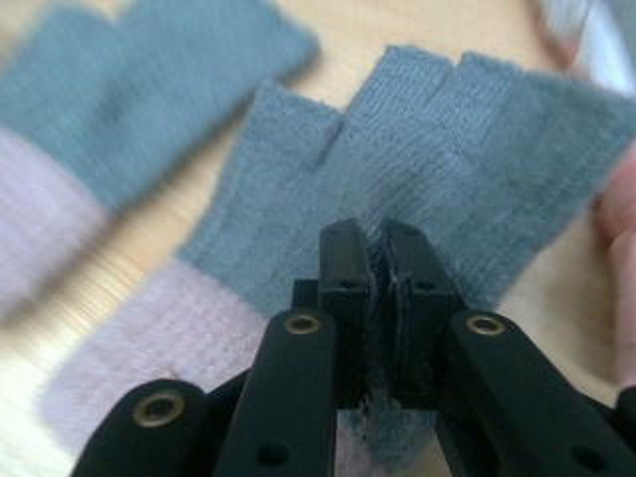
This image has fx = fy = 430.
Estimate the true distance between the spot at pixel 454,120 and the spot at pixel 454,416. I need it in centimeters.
Around 7.9cm, point to point.
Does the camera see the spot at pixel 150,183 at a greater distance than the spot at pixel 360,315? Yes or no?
yes
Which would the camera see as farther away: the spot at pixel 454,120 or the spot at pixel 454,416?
The spot at pixel 454,120.
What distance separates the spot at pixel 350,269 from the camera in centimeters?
I'd say 8.0cm.
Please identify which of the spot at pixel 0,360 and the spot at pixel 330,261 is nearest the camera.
The spot at pixel 330,261 is closest.
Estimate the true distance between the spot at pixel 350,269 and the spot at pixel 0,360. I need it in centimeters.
Just about 12.0cm.
